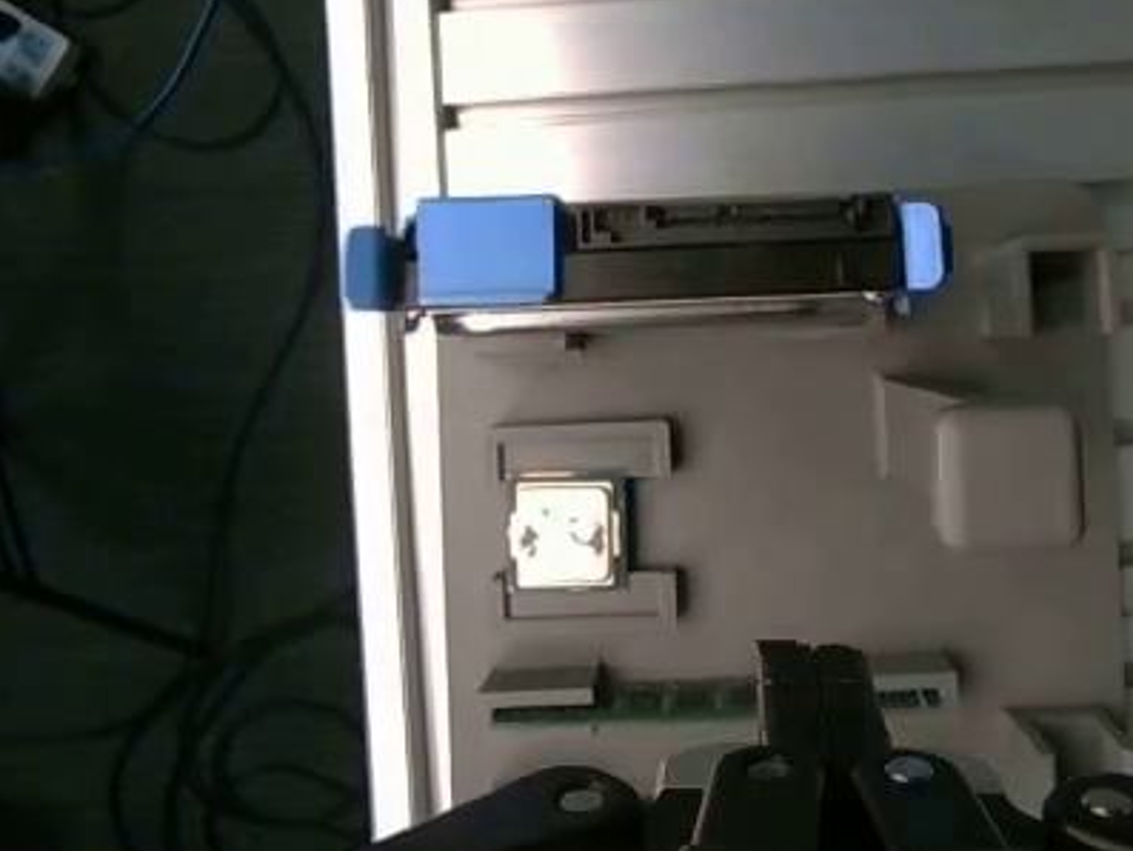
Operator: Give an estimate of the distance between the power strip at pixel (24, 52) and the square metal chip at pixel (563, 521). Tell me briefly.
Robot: Approximately 1106 millimetres.
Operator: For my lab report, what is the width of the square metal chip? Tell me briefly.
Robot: I'd say 34 millimetres.
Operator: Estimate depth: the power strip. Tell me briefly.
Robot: Maybe 1168 millimetres.
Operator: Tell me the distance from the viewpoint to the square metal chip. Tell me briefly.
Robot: Depth: 350 millimetres.
